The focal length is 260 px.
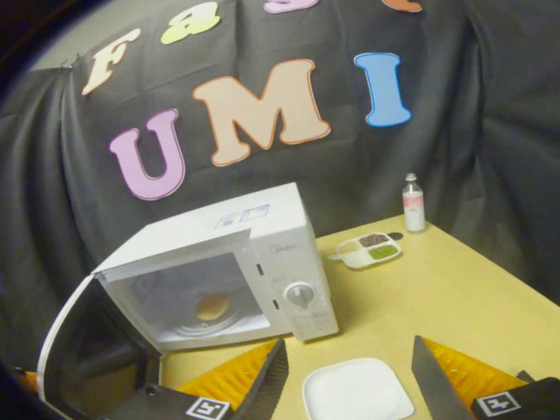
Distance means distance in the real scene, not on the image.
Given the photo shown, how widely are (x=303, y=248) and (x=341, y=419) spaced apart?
27.8cm

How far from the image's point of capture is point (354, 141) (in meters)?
0.717

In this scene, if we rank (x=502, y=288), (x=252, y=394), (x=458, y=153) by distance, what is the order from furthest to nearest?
(x=458, y=153) → (x=502, y=288) → (x=252, y=394)

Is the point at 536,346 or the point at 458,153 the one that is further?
the point at 458,153

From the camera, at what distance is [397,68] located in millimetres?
624

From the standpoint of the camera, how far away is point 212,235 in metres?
0.362

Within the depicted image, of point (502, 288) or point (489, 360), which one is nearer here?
point (489, 360)

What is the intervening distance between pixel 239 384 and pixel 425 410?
29.3 cm

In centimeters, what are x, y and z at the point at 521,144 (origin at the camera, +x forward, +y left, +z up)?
(50.3, -74.2, 28.8)

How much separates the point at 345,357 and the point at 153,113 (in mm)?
888

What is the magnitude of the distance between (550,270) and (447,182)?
0.544 metres

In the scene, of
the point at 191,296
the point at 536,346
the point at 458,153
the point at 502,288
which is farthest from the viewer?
the point at 458,153

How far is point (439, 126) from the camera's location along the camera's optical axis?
0.671 metres

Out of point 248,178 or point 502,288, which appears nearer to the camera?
point 502,288

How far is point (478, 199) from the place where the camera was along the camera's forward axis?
0.724m

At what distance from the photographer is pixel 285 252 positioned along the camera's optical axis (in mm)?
329

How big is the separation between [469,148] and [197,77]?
95.0cm

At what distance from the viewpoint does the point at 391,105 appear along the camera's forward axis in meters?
0.670

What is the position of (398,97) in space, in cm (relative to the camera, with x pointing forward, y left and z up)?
(66.0, -34.0, 41.8)

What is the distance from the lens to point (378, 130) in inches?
27.61

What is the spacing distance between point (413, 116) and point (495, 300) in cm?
66.2

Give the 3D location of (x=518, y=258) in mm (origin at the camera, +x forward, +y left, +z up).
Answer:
(594, -860, -176)

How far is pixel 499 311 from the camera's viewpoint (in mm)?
273
